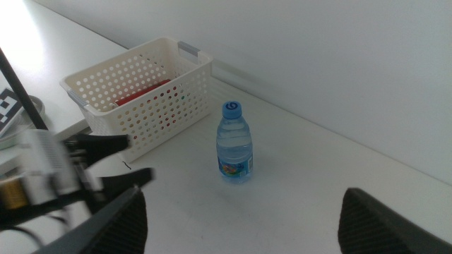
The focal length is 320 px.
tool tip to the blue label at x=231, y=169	45.0 cm
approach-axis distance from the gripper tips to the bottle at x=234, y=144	39.1 cm
